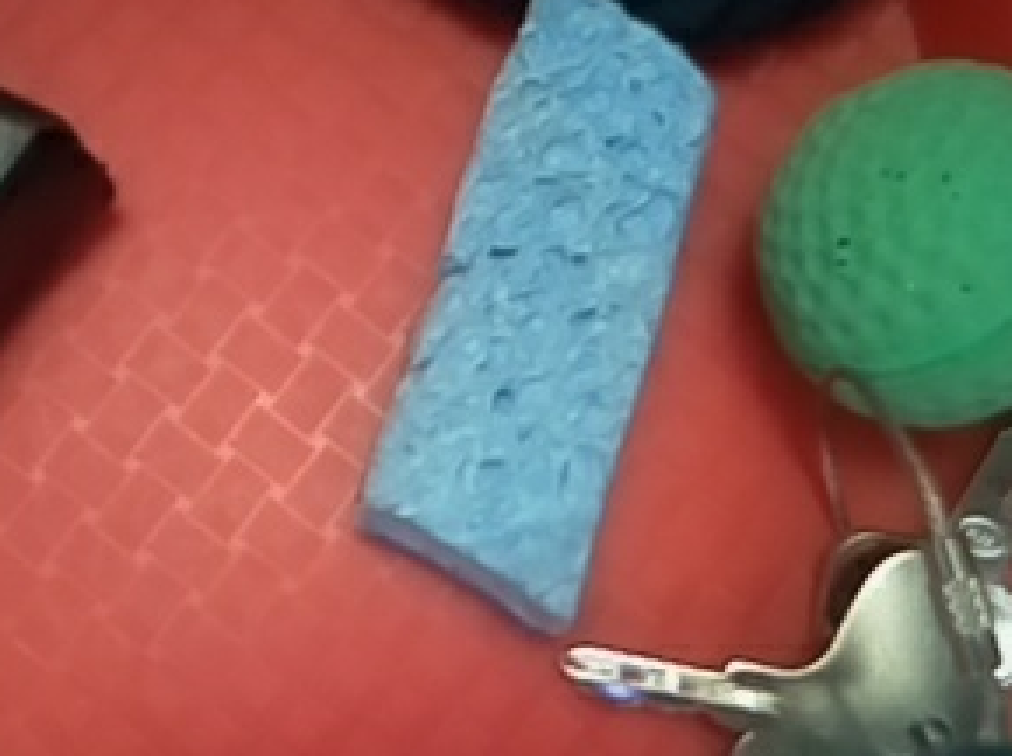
Input: If the camera swivels sideways, in which direction, right or left, does the green ball get centred before it is lost? Return JSON.
Output: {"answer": "right"}
Input: Taking error as where the robot ended minus where it should be, in image x increasing rightward: if it should be at the blue sponge but ended at the green ball, is the error negative or positive? Return JSON.
Output: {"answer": "positive"}
